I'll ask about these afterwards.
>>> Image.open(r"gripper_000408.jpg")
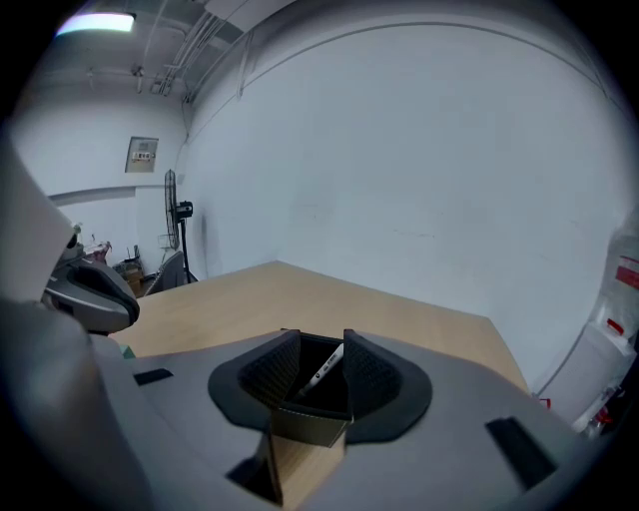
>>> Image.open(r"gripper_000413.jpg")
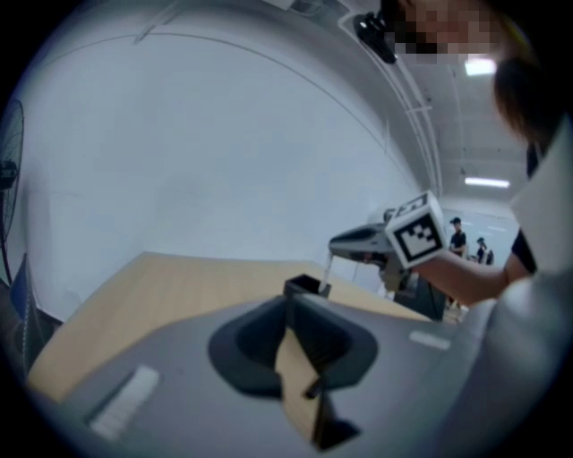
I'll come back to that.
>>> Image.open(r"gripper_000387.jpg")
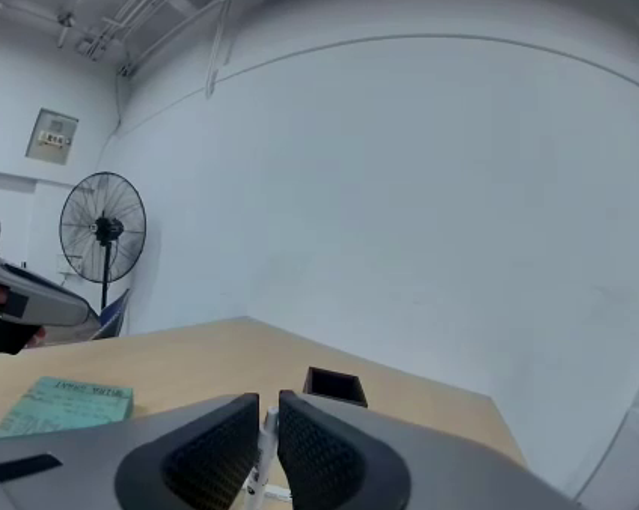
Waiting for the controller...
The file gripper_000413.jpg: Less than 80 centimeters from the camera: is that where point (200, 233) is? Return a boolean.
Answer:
true
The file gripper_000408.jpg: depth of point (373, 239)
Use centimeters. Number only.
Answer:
53.3
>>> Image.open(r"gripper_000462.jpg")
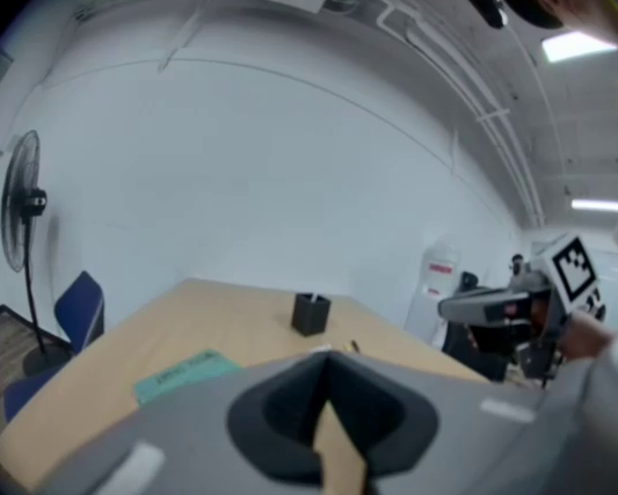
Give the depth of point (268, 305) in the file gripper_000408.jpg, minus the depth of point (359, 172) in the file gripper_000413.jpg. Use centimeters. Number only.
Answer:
-67.1
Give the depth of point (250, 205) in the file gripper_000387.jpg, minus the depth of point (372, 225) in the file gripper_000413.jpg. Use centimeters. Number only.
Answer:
73.1
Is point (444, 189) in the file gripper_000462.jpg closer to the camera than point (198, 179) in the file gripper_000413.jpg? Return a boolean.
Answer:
false
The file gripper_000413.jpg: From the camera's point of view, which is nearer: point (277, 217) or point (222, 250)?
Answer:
point (222, 250)
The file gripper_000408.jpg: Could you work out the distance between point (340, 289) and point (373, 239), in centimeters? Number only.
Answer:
21.9
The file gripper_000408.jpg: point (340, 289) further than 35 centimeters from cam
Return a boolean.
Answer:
true
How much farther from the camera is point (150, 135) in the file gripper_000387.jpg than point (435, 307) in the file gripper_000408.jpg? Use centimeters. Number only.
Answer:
94.0
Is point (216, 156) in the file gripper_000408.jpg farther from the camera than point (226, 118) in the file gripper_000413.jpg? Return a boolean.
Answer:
true
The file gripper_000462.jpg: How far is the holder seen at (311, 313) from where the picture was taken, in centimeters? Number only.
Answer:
49.0
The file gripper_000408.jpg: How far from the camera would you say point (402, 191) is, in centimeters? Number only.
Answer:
44.7
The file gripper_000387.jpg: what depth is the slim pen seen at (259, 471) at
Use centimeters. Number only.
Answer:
8.6
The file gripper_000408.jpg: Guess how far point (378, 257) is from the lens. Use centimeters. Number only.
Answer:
53.4
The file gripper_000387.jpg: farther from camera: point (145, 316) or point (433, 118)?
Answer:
point (145, 316)
